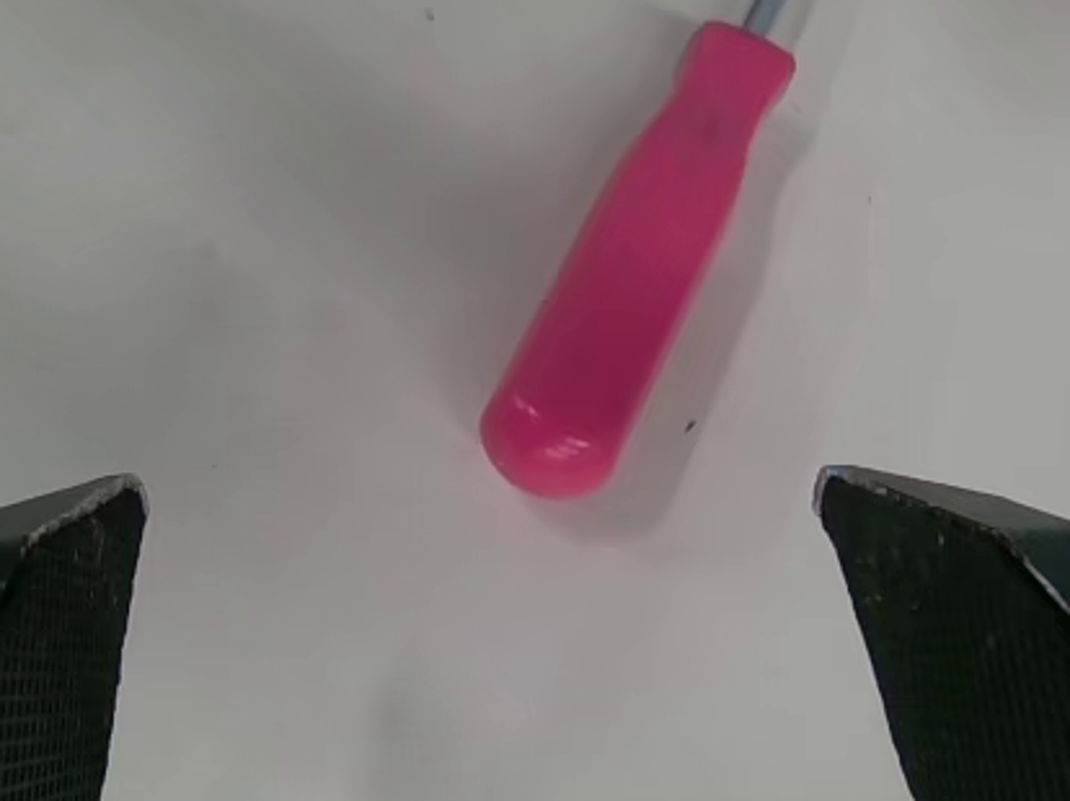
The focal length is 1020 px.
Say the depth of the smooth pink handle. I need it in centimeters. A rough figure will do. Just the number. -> 14
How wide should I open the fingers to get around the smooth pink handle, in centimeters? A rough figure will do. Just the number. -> 2
